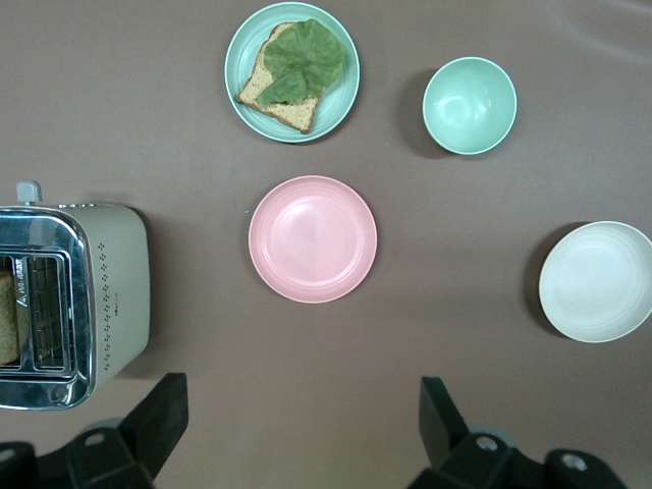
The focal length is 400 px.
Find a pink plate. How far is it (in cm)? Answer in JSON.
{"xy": [313, 238], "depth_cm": 63.4}
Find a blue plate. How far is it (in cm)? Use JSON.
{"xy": [338, 99], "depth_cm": 59.9}
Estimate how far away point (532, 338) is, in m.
0.654
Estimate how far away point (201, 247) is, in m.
0.636
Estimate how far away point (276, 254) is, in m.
0.635
